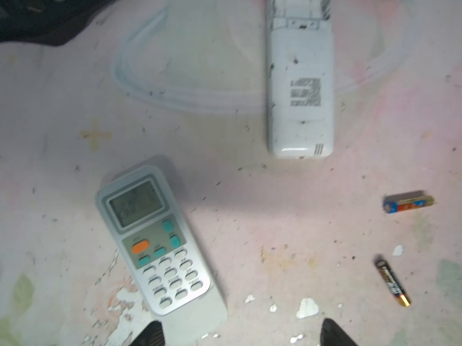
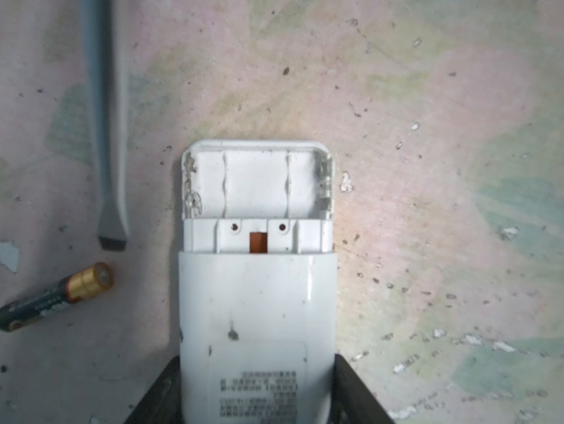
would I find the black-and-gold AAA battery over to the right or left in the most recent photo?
Left.
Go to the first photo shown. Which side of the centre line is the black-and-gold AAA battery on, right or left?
Right.
